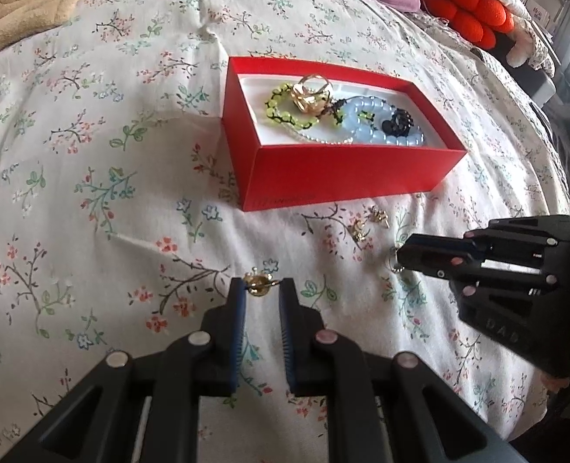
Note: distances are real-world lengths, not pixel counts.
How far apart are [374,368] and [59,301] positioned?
15.8cm

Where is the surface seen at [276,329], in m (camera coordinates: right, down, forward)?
(-0.004, 0.054, 0.143)

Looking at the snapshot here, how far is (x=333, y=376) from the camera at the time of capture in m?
0.065

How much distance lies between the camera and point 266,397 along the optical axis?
0.120 meters

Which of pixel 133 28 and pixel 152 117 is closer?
pixel 152 117

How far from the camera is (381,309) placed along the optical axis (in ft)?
0.529

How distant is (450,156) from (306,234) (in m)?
0.133

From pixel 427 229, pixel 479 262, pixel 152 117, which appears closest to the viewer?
pixel 479 262

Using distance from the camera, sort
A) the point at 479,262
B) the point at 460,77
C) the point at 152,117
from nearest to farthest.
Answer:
the point at 479,262 → the point at 152,117 → the point at 460,77

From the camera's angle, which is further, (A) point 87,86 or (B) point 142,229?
(A) point 87,86

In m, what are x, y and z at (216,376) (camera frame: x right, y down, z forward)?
(-0.018, 0.039, 0.063)

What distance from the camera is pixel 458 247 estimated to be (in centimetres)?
14.7

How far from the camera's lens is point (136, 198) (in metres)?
0.145

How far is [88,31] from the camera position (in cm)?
19.9

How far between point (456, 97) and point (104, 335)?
0.526 meters

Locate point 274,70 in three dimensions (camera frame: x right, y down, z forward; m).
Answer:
(-0.005, -0.118, 0.173)

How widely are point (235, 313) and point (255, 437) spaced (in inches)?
3.21

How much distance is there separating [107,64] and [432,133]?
320mm

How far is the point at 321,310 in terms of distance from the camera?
0.155 m

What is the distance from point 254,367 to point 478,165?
33.9cm

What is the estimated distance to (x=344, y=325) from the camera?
6.01 inches

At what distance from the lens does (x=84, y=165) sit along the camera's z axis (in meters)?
0.144

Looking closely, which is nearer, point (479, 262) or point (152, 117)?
point (479, 262)
